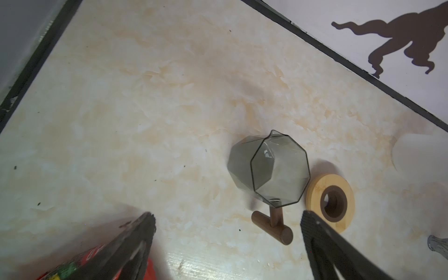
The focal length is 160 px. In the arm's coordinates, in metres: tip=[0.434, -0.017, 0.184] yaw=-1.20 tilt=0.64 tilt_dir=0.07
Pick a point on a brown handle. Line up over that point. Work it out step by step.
Brown handle: pixel (271, 225)
Where the gripper would land: (202, 180)
Error right in the picture ≈ 0.087 m
Error up in the picture ≈ -0.048 m
Picture right, in the arm's axes = (cos(yaw), sin(yaw)) = (cos(-1.20), sin(-1.20)) = (0.362, -0.932)
Picture up, in the arm's axes = (-sin(yaw), cos(yaw)) = (0.932, 0.362)
Move = error right × picture right + error up × picture up = 0.087 × (0.362, -0.932) + (-0.048) × (0.932, 0.362) = (-0.013, -0.098) m
Goal = tip + move = (0.434, -0.017) + (-0.013, -0.098) = (0.421, -0.115) m
Distance to move = √((-0.013)² + (-0.098)²) = 0.099 m
Lined up to begin with (within 0.02 m)? 0.099 ≥ 0.02, so no
